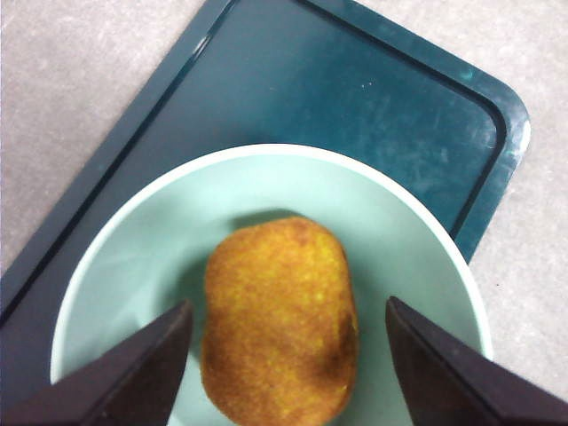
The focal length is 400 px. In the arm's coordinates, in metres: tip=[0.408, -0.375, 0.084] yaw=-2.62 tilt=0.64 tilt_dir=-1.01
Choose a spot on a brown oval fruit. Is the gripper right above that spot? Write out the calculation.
Brown oval fruit: at (280, 324)
Spot straight below the gripper: (294, 310)
Gap right in the image ~ -0.004 m
Gap up in the image ~ -0.005 m
Image right, in the arm's axes = (cos(yaw), sin(yaw)) = (cos(-2.62), sin(-2.62)) = (-0.867, -0.498)
Image up, in the arm's axes = (-sin(yaw), cos(yaw)) = (0.498, -0.867)
Move = gap right * image right + gap up * image up = -0.004 * (-0.867, -0.498) + (-0.005) * (0.498, -0.867) = (0.001, 0.006) m
Goal = tip + move = (0.408, -0.375) + (0.001, 0.006) = (0.409, -0.369) m
Distance to move = sqrt(0.001**2 + 0.006**2) = 0.006 m
Lined up (within 0.02 m)? 0.006 < 0.02, so yes
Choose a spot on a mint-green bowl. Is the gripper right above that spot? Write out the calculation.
Mint-green bowl: at (399, 240)
Spot straight below the gripper: (294, 310)
Gap right in the image ~ 0.035 m
Gap up in the image ~ 0.023 m
Image right, in the arm's axes = (cos(yaw), sin(yaw)) = (cos(-2.62), sin(-2.62)) = (-0.867, -0.498)
Image up, in the arm's axes = (-sin(yaw), cos(yaw)) = (0.498, -0.867)
Move = gap right * image right + gap up * image up = 0.035 * (-0.867, -0.498) + 0.023 * (0.498, -0.867) = (-0.019, -0.037) m
Goal = tip + move = (0.408, -0.375) + (-0.019, -0.037) = (0.389, -0.412) m
Distance to move = sqrt((-0.019)**2 + (-0.037)**2) = 0.042 m
Lined up (within 0.02 m)? 0.042 >= 0.02, so no
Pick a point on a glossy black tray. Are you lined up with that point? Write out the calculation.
Glossy black tray: at (355, 89)
Spot straight below the gripper: (294, 310)
Gap right in the image ~ 0.029 m
Gap up in the image ~ 0.104 m
Image right, in the arm's axes = (cos(yaw), sin(yaw)) = (cos(-2.62), sin(-2.62)) = (-0.867, -0.498)
Image up, in the arm's axes = (-sin(yaw), cos(yaw)) = (0.498, -0.867)
Move = gap right * image right + gap up * image up = 0.029 * (-0.867, -0.498) + 0.104 * (0.498, -0.867) = (0.027, -0.105) m
Goal = tip + move = (0.408, -0.375) + (0.027, -0.105) = (0.435, -0.480) m
Distance to move = sqrt(0.027**2 + (-0.105)**2) = 0.108 m
Lined up (within 0.02 m)? 0.108 >= 0.02, so no
